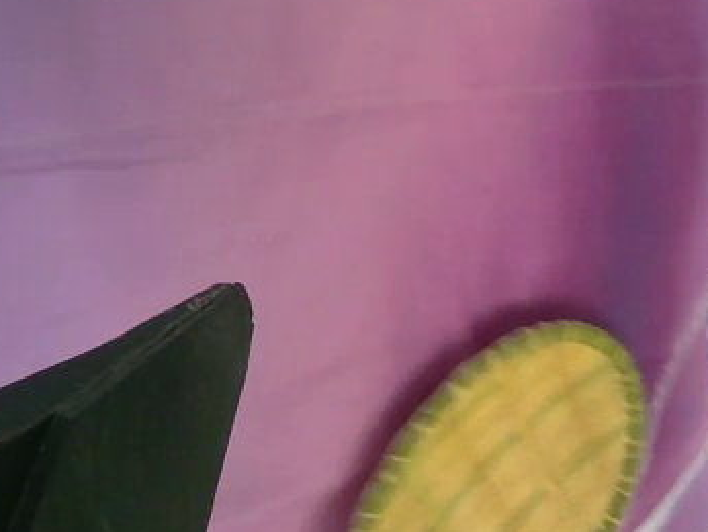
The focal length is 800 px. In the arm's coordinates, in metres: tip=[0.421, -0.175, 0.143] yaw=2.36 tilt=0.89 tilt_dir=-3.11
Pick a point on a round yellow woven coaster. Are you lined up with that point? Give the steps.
Round yellow woven coaster: pixel (498, 502)
Where the gripper would land if lowered straight down: (216, 181)
Gap right in the picture ≈ 0.117 m
Gap up in the picture ≈ -0.169 m
Picture right, in the arm's axes = (cos(yaw), sin(yaw)) = (cos(2.36), sin(2.36)) = (-0.710, 0.704)
Picture up, in the arm's axes = (-sin(yaw), cos(yaw)) = (-0.704, -0.710)
Move = gap right × picture right + gap up × picture up = 0.117 × (-0.710, 0.704) + (-0.169) × (-0.704, -0.710) = (0.036, 0.202) m
Goal = tip + move = (0.421, -0.175) + (0.036, 0.202) = (0.457, 0.027) m
Distance to move = √(0.036² + 0.202²) = 0.205 m
Lined up (within 0.02 m)? 0.205 ≥ 0.02, so no
